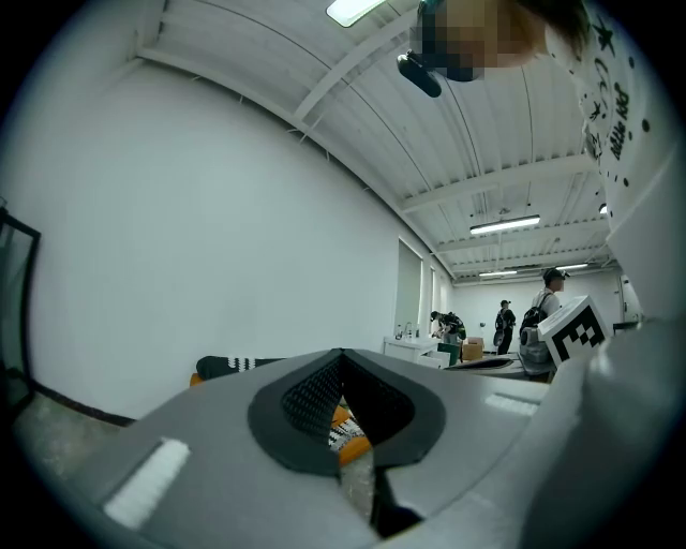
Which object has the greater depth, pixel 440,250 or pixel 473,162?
pixel 440,250
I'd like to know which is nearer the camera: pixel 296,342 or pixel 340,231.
pixel 296,342
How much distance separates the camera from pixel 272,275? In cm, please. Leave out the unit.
114
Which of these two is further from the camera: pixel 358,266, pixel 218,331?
pixel 358,266
